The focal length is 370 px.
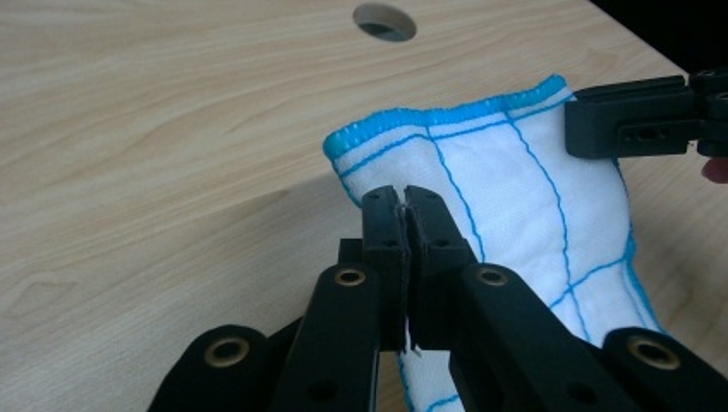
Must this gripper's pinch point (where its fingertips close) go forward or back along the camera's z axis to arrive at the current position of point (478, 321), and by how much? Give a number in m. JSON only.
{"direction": "back", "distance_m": 0.050}

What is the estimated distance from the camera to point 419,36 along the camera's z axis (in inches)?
11.08

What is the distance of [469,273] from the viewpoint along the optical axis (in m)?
0.07

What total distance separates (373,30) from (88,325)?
0.864ft

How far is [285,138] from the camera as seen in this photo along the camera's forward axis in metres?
0.20

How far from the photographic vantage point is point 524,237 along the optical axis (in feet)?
0.42

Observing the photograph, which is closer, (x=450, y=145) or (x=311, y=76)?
(x=450, y=145)

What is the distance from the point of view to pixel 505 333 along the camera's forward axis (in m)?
0.06

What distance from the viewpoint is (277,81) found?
0.22 metres

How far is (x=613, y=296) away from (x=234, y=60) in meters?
0.24

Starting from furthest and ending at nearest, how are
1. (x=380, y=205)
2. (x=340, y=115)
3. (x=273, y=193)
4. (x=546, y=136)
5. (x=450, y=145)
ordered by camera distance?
1. (x=340, y=115)
2. (x=273, y=193)
3. (x=546, y=136)
4. (x=450, y=145)
5. (x=380, y=205)

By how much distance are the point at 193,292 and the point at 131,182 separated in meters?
0.06

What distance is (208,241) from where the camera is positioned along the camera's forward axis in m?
0.16

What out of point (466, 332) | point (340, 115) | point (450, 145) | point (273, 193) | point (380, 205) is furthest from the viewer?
point (340, 115)

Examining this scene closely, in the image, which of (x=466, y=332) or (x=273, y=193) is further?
(x=273, y=193)

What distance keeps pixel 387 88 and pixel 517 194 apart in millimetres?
141

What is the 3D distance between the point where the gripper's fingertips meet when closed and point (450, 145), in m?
0.03

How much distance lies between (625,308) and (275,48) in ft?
0.79

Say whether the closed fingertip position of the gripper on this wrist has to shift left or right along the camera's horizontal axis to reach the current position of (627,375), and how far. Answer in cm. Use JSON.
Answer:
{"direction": "right", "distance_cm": 2.8}

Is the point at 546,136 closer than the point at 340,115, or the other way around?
the point at 546,136

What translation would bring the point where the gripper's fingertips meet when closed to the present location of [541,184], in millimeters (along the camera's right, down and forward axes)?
(55, -15, 22)

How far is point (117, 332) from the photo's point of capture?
13.6 centimetres

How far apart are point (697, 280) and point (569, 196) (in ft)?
0.44

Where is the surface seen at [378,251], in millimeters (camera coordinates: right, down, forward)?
(3, 9, 78)

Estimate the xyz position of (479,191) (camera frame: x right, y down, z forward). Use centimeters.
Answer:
(3.6, -0.5, 11.5)

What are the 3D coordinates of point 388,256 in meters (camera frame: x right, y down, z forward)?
(0.005, 0.010, 0.078)

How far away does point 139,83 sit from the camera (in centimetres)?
20.1
